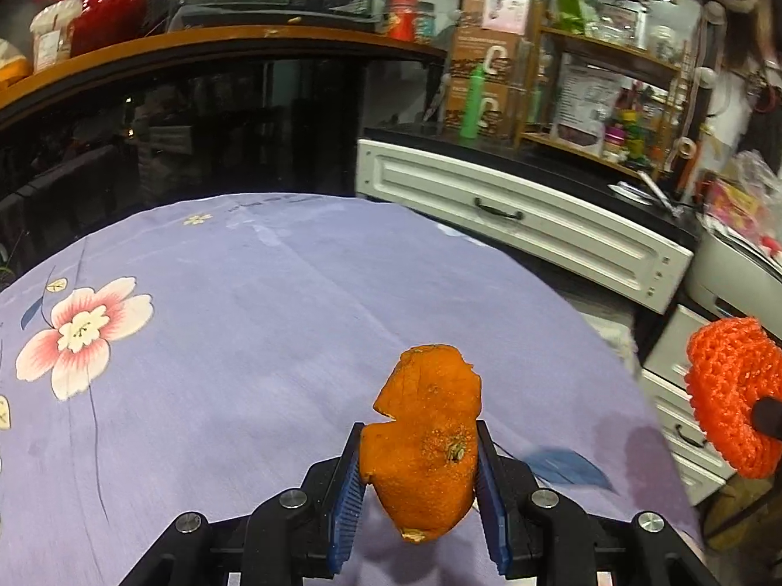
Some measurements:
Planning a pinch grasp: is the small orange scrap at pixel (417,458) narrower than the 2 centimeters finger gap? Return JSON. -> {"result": false}
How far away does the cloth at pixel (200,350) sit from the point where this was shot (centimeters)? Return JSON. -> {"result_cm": 21.3}
